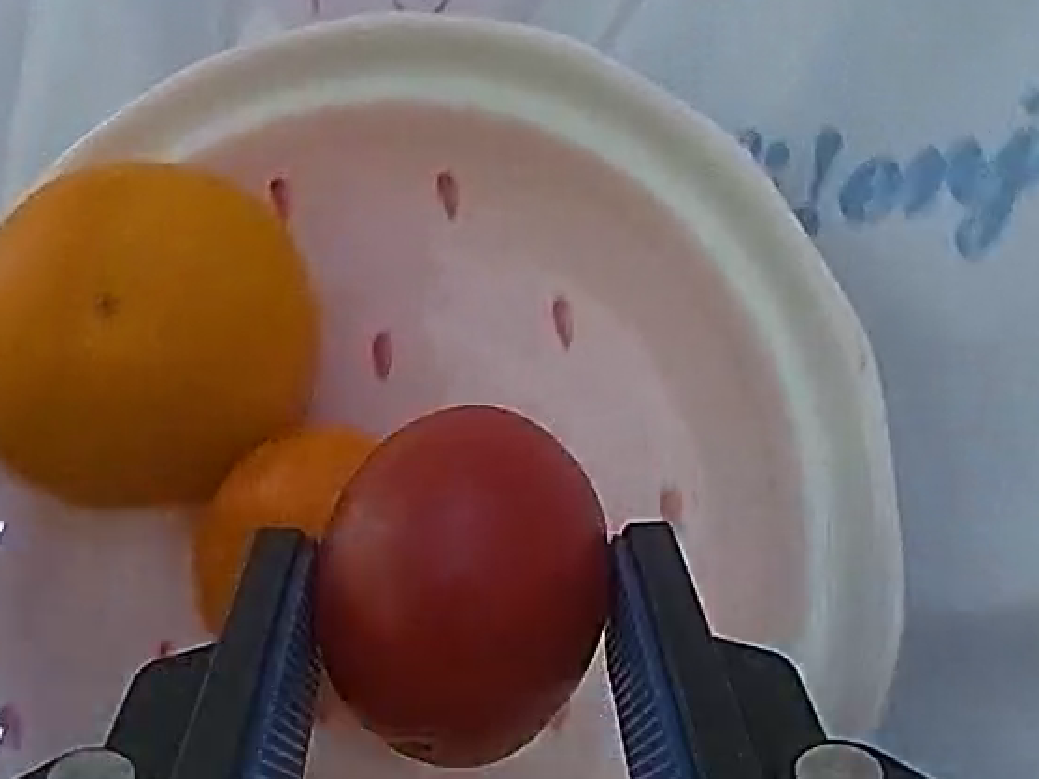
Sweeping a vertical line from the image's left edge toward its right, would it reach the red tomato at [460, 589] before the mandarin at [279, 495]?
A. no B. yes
A. no
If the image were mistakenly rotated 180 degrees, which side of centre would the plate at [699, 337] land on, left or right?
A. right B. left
B. left
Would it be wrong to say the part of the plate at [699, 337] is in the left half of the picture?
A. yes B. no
A. yes
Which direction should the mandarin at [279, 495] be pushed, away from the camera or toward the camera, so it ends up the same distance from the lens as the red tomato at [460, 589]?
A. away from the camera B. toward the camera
B. toward the camera
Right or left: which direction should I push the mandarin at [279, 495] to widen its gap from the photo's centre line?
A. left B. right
A. left
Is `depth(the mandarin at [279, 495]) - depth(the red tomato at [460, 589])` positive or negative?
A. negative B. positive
B. positive
